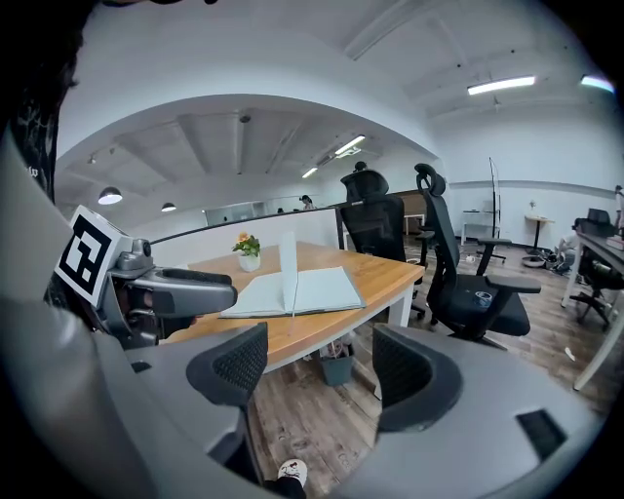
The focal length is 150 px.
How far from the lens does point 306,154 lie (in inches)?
189.72

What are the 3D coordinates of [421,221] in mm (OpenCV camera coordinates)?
(2821, -833, 3372)

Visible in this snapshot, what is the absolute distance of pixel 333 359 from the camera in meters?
0.617

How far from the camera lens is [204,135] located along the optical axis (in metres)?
2.530

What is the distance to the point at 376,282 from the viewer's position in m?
0.346

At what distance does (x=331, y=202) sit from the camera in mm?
5814

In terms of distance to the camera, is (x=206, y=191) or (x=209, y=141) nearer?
(x=209, y=141)

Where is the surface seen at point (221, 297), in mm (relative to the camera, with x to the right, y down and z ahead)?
(-90, 43, 125)

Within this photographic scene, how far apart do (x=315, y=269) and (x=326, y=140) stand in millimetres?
5066

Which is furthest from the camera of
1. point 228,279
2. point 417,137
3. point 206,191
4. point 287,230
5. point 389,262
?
point 206,191

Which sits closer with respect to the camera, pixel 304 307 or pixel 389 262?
pixel 304 307

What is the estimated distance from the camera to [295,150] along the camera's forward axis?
14.591 feet

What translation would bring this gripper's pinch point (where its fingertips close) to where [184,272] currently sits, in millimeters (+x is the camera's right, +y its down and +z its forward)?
(-183, -25, 66)

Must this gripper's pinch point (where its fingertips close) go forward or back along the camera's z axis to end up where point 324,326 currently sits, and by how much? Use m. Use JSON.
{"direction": "forward", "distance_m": 0.120}

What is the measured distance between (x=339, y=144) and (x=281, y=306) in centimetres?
525.5

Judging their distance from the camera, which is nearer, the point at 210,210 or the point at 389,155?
the point at 389,155

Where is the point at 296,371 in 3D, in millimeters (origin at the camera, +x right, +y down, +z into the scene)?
(-124, 794, 823)

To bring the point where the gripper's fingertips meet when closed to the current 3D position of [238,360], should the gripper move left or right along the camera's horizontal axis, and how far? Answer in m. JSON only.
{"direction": "left", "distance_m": 0.029}

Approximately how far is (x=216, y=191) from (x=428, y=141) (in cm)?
650.7

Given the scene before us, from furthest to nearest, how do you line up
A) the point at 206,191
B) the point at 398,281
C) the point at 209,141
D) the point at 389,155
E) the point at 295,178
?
1. the point at 295,178
2. the point at 206,191
3. the point at 389,155
4. the point at 209,141
5. the point at 398,281

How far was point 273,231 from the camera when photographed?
45.49 inches

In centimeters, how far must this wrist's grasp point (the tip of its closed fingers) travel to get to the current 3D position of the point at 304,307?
17.6

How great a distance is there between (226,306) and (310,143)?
5.380 metres

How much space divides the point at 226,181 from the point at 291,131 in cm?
302.2

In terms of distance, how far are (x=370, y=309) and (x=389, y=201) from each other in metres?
0.677

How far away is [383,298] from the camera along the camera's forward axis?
0.951 feet

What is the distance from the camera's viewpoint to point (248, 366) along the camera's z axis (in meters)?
0.062
